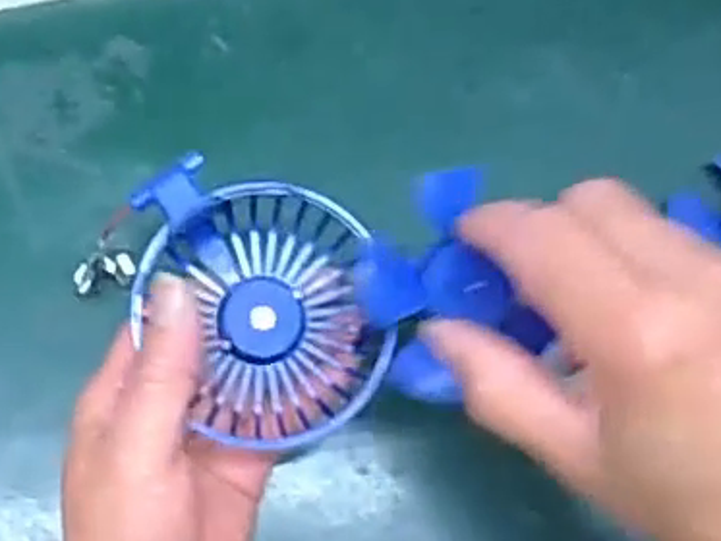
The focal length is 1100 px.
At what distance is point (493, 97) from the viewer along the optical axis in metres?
0.471

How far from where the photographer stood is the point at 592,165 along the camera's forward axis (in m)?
0.460

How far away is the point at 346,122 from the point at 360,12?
48 mm

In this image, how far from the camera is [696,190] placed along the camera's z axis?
0.463 metres

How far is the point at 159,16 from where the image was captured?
461mm

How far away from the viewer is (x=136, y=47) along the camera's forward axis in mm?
456

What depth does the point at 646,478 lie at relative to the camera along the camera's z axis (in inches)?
11.62

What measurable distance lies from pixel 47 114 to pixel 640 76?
247 millimetres

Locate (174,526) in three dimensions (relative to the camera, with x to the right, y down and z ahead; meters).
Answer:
(-0.060, 0.083, 0.348)

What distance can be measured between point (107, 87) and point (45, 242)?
0.233 feet

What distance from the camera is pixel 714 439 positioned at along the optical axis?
0.944ft

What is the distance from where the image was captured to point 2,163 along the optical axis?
44.0 cm

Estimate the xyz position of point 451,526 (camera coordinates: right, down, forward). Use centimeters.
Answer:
(3.4, 9.9, 42.8)

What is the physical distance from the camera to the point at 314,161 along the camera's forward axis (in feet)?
1.513

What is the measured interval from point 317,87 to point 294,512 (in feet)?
0.582

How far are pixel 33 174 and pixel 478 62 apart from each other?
0.192 meters

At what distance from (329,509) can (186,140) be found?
16.0cm

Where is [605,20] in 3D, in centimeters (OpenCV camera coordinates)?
(10.1, -10.4, 47.6)
